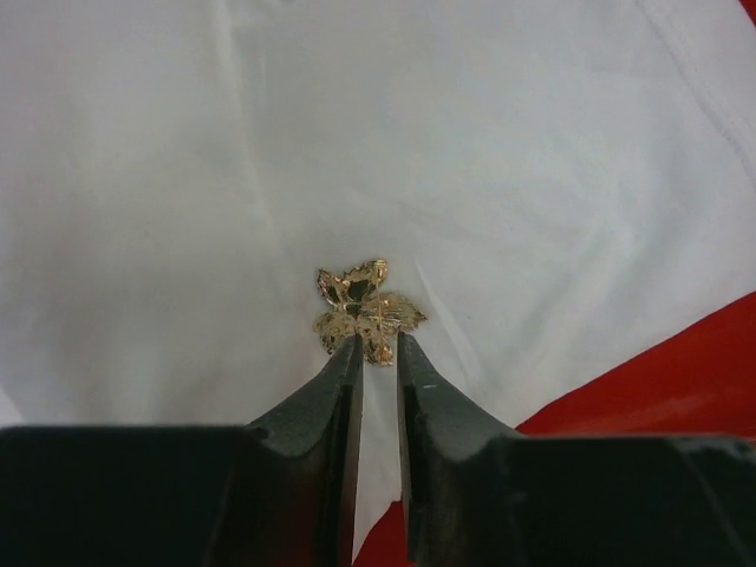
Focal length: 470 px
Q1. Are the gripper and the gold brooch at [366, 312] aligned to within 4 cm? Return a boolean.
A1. true

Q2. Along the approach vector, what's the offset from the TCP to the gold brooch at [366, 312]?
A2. approximately 2.3 cm

